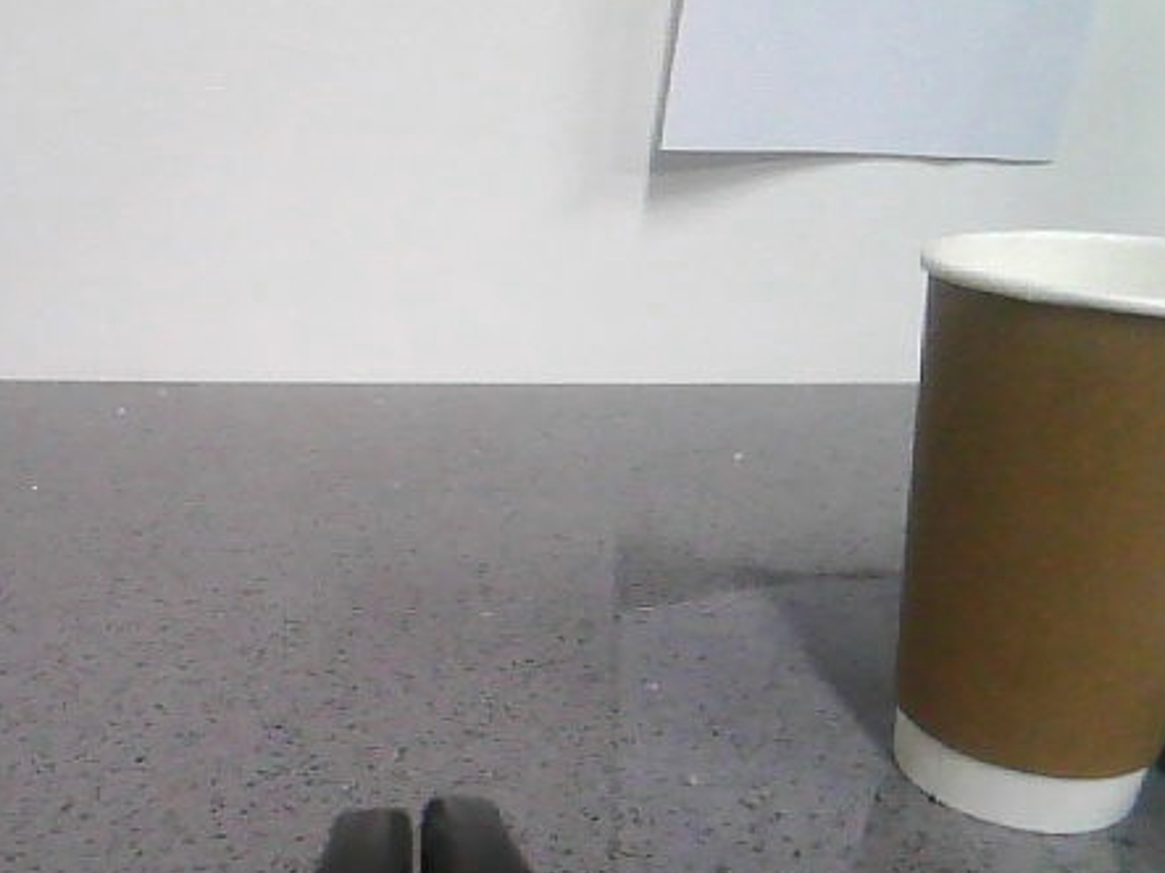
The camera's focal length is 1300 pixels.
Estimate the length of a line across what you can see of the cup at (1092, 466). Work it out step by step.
Real size ≈ 14.5 cm
Opposite edges: (1069, 833), (1108, 235)
Size in the image = √((1108 − 1069)² + (833 − 235)²) = 599 px
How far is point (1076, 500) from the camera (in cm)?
27.5
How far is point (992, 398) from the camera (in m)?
0.282
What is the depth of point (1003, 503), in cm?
28.8
